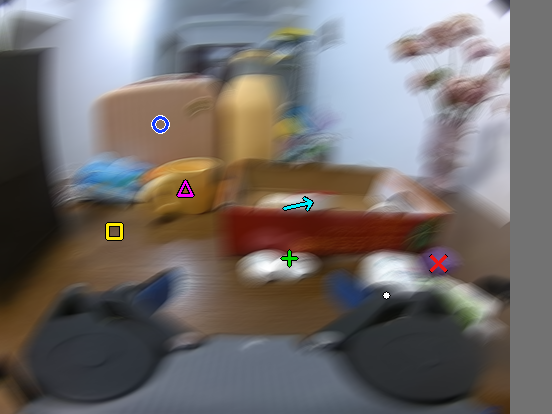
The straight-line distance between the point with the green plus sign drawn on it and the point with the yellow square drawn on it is 27 cm.
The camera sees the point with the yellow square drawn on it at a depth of 34 cm.
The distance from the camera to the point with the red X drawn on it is 26 cm.
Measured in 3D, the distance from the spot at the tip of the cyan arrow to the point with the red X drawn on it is 22 cm.
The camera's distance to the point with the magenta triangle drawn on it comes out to 37 cm.
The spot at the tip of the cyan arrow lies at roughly 23 cm from the camera.
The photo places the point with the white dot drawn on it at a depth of 8 cm.
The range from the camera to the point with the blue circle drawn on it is 47 cm.
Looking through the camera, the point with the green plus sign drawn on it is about 28 cm away.
